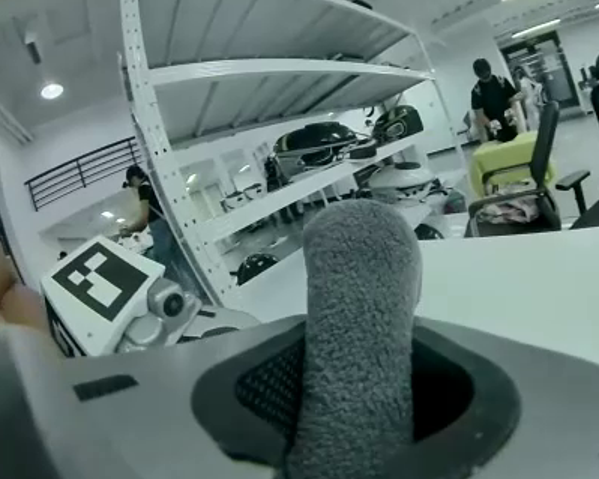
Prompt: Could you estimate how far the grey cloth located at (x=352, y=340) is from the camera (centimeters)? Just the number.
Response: 6.8

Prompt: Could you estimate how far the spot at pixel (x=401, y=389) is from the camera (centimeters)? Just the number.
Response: 6.6

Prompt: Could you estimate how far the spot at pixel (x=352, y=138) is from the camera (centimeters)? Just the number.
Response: 95.8

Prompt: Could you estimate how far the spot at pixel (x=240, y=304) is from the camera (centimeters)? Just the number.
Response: 59.8

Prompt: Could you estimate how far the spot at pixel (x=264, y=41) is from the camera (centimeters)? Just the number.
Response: 103.3

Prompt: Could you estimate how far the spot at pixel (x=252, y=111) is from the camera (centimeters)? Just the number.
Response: 105.2

